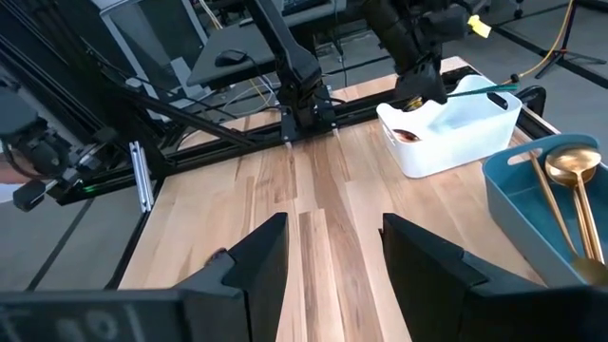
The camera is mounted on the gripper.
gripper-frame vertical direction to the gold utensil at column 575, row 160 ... Down.
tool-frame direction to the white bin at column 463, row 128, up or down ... Down.
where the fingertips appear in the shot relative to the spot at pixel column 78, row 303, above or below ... Above.
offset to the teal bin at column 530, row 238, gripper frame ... 224 mm to the right, then 127 mm down, then 184 mm forward.
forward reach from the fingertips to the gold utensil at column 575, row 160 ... 257 mm.
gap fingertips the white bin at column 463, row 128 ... 415 mm.
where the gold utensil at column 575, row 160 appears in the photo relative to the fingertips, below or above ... Above.
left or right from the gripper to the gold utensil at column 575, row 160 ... Right.
